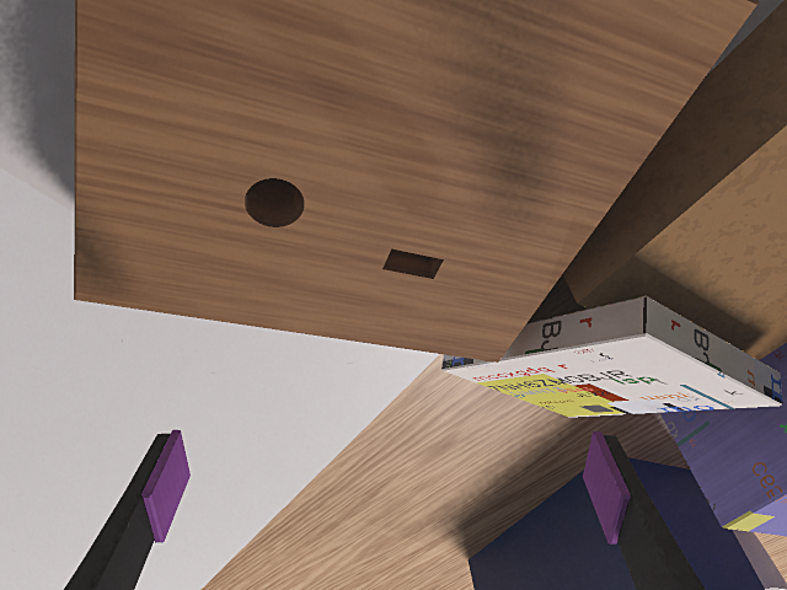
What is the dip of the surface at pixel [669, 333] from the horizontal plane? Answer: 61°.
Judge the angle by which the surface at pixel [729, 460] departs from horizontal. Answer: 90°.
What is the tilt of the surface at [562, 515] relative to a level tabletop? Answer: 90°.
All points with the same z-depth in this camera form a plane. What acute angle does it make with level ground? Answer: 45°.
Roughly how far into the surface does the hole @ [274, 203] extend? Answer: 0.6 inches.
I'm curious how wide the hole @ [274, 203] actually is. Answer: 0.5 inches.
